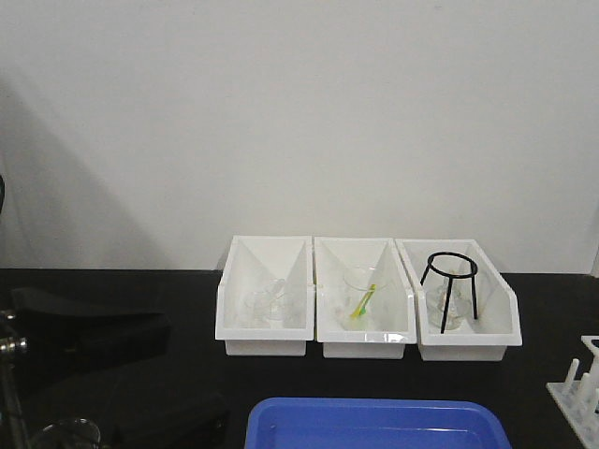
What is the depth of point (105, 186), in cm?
93.4
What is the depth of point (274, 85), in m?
0.84
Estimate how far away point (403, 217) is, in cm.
94.3
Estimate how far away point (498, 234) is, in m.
0.97
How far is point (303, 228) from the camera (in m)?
0.96
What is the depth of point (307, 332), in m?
0.72
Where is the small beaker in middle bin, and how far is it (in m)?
(357, 281), 0.905 m
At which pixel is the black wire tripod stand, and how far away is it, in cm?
(429, 267), 89.6 cm
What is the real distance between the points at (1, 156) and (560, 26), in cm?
105.2
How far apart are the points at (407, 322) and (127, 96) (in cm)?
64.3
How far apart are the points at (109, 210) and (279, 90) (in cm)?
43.1
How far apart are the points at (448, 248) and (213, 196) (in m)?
0.48
